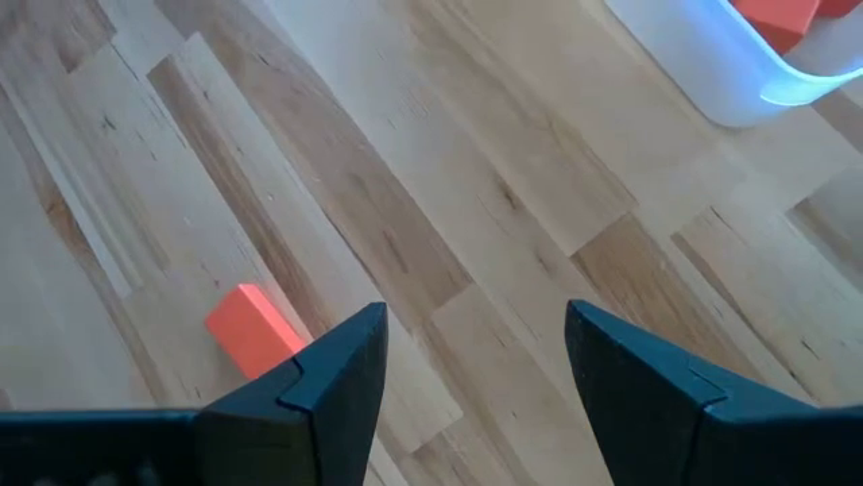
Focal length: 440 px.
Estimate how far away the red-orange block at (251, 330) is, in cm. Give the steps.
Actual span ≈ 3.4 cm
Edge pixels: (226, 352), (278, 309)
Apparent span = √((278 - 226)² + (352 - 309)²) = 67 px
Depth = focal length × actual span / apparent span = 440 × 3.4 / 67 = 22.3 cm
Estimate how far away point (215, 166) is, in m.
0.260
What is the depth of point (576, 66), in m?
0.235
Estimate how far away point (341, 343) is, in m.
0.080
